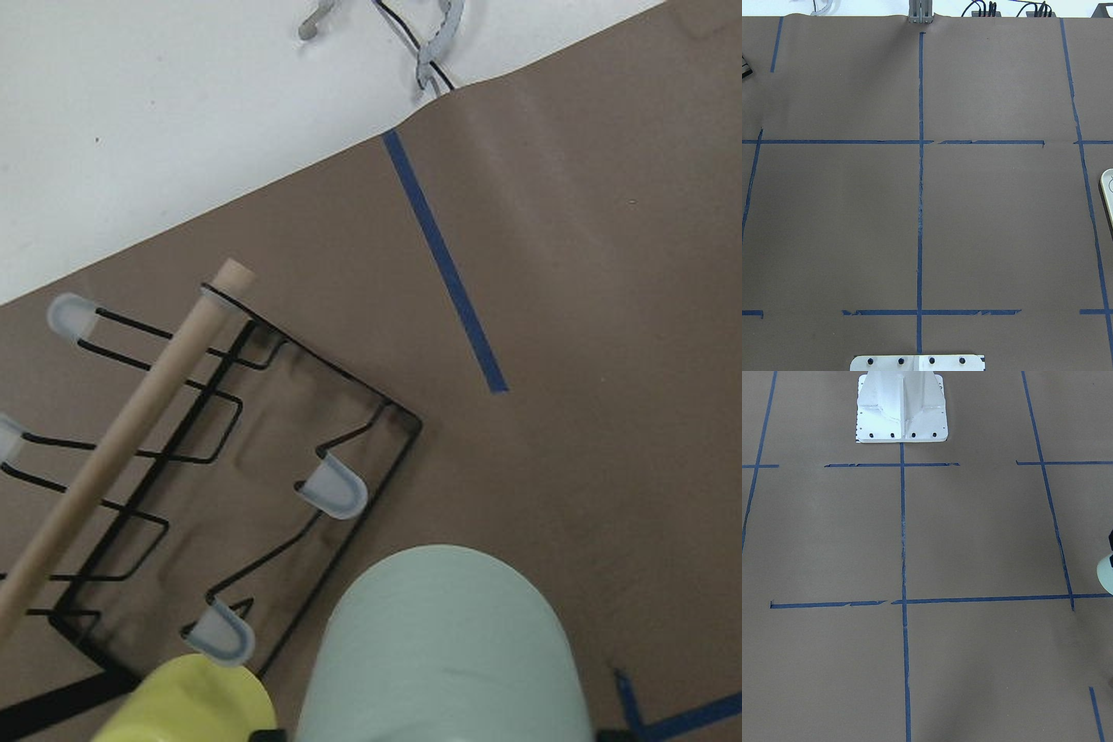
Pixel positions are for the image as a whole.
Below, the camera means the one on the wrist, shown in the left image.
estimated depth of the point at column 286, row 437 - 44.8 cm
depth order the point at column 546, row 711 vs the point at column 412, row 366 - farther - the point at column 412, row 366
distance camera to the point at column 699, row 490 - 42.0 cm
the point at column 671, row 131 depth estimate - 46.7 cm
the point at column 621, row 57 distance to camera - 48.1 cm
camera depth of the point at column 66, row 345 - 47.3 cm
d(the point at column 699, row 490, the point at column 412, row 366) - 18.7 cm
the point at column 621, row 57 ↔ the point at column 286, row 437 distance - 33.7 cm
